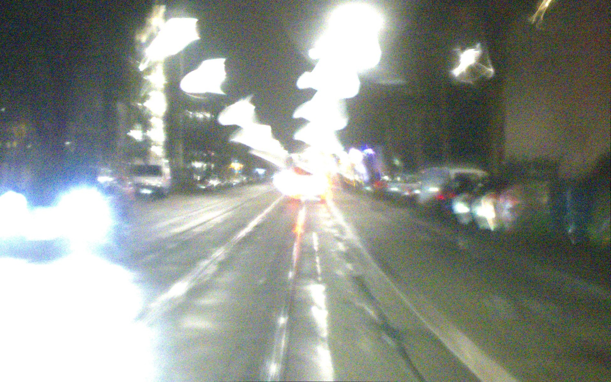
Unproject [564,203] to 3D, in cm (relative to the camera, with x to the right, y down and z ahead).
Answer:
(655, 40, 2732)

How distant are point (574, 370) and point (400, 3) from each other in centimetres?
4583

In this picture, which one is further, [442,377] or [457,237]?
[457,237]

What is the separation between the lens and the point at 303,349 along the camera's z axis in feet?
30.4

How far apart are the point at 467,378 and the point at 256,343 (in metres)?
2.33

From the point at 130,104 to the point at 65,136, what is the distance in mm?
18333

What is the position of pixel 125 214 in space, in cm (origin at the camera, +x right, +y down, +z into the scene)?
(-342, 53, 2101)

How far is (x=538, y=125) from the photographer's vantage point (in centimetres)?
7246

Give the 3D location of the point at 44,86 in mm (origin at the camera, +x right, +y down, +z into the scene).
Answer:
(-9740, -3780, 41063)

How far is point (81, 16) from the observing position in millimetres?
42002

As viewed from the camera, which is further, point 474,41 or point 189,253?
point 474,41

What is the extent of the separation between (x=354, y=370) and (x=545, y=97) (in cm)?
6601

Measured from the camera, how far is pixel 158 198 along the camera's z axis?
65098 mm

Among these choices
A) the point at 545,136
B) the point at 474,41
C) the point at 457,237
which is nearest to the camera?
the point at 457,237

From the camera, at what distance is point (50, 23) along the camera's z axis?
46.1 metres

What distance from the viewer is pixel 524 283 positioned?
50.6 feet

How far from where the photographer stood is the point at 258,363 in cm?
867

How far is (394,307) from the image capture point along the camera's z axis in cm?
1241

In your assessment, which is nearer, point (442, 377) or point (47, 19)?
point (442, 377)

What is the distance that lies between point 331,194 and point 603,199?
1400 inches

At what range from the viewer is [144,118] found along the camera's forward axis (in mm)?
60012

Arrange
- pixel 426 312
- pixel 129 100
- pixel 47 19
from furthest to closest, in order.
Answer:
pixel 129 100 → pixel 47 19 → pixel 426 312

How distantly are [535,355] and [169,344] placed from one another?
308 cm
